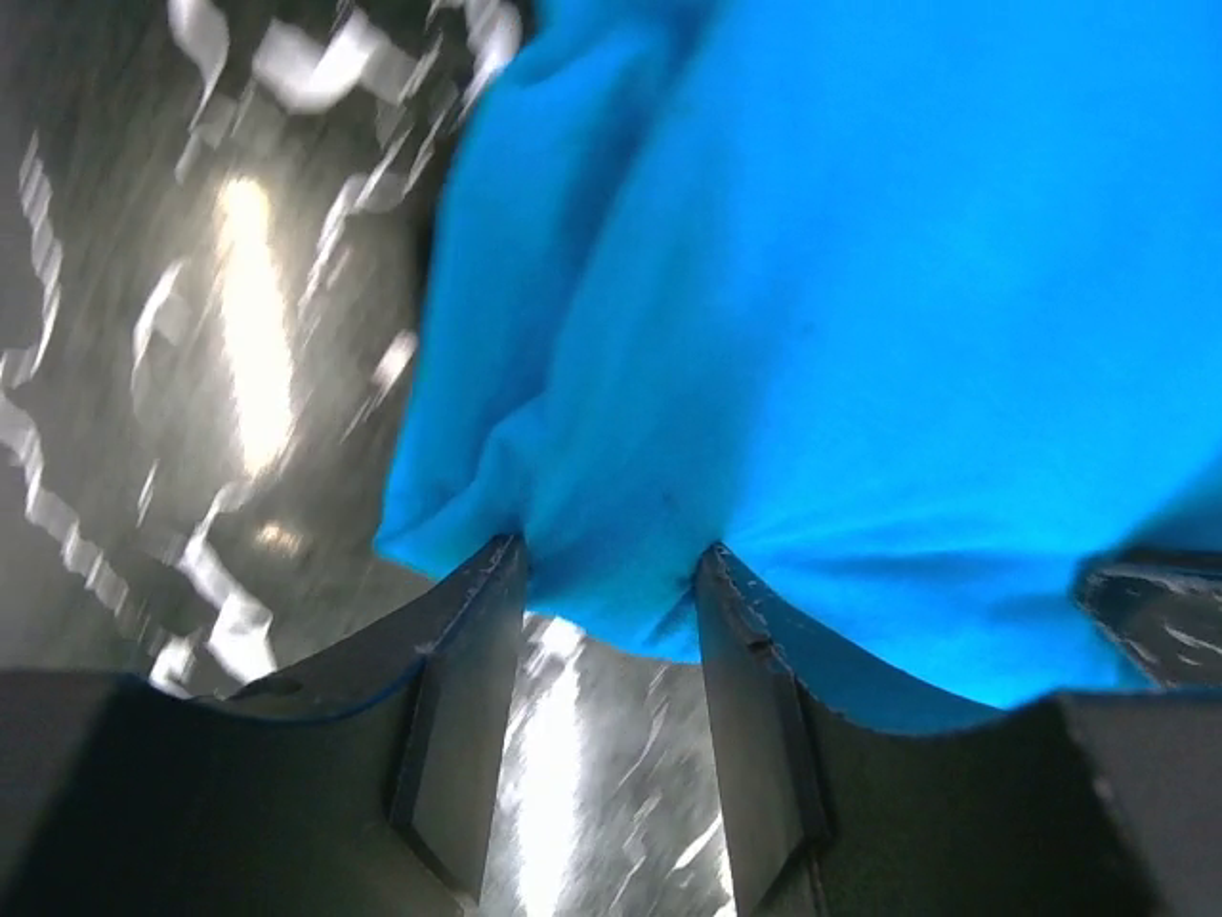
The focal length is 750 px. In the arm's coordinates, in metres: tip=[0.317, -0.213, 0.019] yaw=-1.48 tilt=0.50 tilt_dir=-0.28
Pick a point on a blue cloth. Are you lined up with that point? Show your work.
Blue cloth: at (837, 291)
Spot straight below the gripper: (600, 551)
Error right in the image ~ 0.042 m
Error up in the image ~ 0.053 m
Image right, in the arm's axes = (cos(yaw), sin(yaw)) = (cos(-1.48), sin(-1.48)) = (0.091, -0.996)
Image up, in the arm's axes = (-sin(yaw), cos(yaw)) = (0.996, 0.091)
Move = error right * image right + error up * image up = 0.042 * (0.091, -0.996) + 0.053 * (0.996, 0.091) = (0.057, -0.037) m
Goal = tip + move = (0.317, -0.213) + (0.057, -0.037) = (0.374, -0.250) m
Length of the move = sqrt(0.057**2 + (-0.037)**2) = 0.068 m
Lined up (within 0.02 m)? 0.068 >= 0.02, so no
